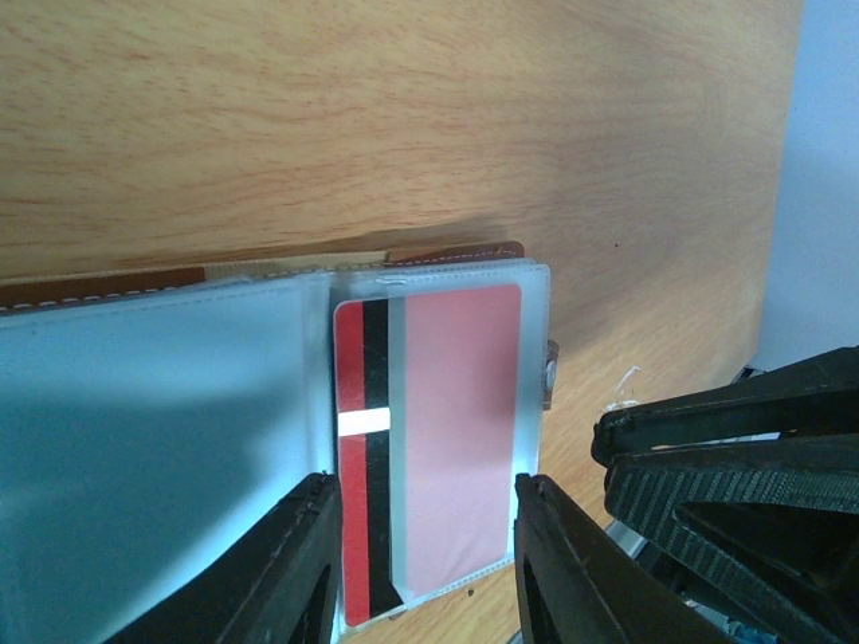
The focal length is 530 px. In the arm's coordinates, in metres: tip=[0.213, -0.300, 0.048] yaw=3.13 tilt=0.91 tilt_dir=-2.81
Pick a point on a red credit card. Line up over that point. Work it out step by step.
Red credit card: pixel (436, 435)
Where the gripper would land: (328, 458)
Error right in the picture: about 0.029 m
Error up in the picture: about -0.003 m
Picture right, in the arm's axes = (cos(yaw), sin(yaw)) = (cos(3.13), sin(3.13)) = (-1.000, 0.012)
Picture up, in the arm's axes = (-sin(yaw), cos(yaw)) = (-0.012, -1.000)
Move = error right * picture right + error up * picture up = 0.029 * (-1.000, 0.012) + (-0.003) * (-0.012, -1.000) = (-0.029, 0.003) m
Goal = tip + move = (0.213, -0.300) + (-0.029, 0.003) = (0.184, -0.297) m
Length of the move = sqrt((-0.029)^2 + 0.003^2) = 0.029 m
Lined up already (within 0.02 m)? 0.029 >= 0.02, so no
